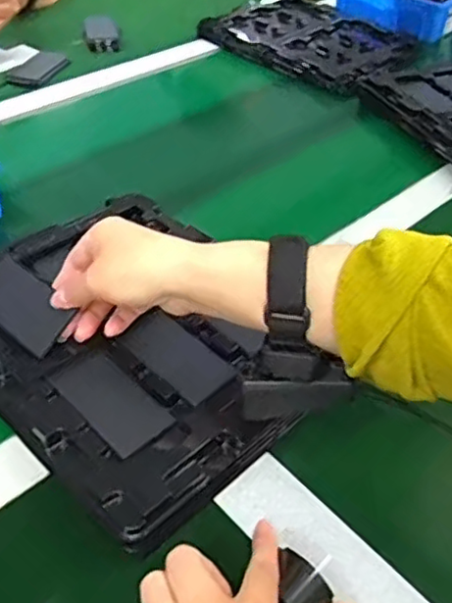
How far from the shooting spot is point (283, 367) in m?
0.392

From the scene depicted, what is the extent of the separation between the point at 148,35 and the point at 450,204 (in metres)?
0.635

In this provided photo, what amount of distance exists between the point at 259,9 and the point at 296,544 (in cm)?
89.9

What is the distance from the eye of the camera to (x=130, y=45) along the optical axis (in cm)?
105.9

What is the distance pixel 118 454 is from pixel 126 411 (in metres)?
0.034

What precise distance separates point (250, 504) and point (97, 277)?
6.90 inches

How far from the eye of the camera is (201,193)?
93.3cm

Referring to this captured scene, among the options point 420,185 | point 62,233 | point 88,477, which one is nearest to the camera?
point 88,477

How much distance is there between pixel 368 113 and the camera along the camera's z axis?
833mm

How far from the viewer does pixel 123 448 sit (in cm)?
42.4

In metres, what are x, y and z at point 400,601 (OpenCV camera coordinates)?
(0.100, 0.171, 0.387)

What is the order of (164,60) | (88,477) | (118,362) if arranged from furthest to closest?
(164,60), (118,362), (88,477)

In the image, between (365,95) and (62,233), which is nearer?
(62,233)

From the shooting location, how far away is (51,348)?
47.7cm

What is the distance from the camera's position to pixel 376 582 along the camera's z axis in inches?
15.56

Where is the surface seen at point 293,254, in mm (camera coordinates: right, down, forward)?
(41, -29, 393)

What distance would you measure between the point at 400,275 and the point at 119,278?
0.564ft

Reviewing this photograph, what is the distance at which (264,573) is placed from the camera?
1.213 feet

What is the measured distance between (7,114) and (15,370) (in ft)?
1.611

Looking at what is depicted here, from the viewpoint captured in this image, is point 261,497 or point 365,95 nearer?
point 261,497

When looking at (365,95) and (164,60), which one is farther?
(164,60)

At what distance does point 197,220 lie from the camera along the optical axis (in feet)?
3.076

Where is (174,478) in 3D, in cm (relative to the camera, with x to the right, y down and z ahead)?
(-3.1, 10.6, 40.7)
